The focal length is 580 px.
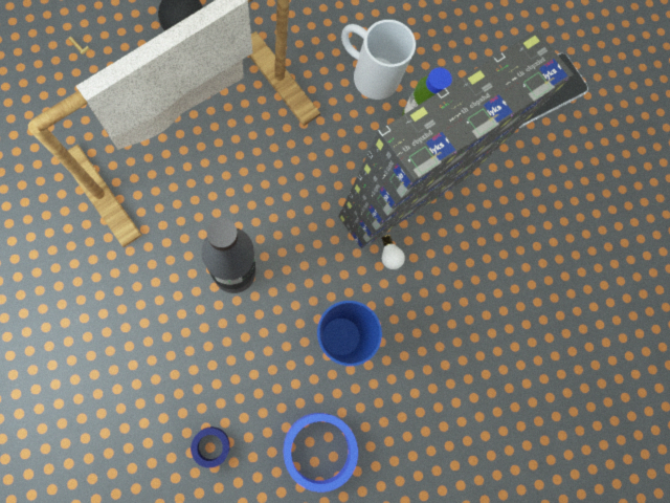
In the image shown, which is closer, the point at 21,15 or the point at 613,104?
the point at 21,15

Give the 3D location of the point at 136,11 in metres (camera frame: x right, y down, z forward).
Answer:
(-0.298, -0.361, 0.855)

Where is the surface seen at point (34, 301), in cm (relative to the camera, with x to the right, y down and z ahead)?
(-40.3, 6.7, 75.3)

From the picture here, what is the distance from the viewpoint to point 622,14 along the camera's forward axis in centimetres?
94.7

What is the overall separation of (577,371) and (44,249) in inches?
29.40

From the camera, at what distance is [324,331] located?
787 mm

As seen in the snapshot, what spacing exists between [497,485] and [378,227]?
14.88 inches

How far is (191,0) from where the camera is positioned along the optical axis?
2.625ft

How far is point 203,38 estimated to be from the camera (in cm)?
60.9

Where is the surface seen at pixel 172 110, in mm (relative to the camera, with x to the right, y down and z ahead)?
(-212, -183, 745)

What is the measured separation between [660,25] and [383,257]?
59.0cm

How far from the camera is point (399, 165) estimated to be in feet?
1.766

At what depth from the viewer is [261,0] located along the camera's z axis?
88.1 cm

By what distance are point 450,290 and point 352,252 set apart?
0.147 meters

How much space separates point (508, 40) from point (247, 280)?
0.552 meters

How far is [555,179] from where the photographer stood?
0.876 metres

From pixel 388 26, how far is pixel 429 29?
0.421ft

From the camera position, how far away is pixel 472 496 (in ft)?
2.531

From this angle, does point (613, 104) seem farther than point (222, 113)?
Yes

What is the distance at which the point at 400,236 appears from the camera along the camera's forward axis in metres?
0.831
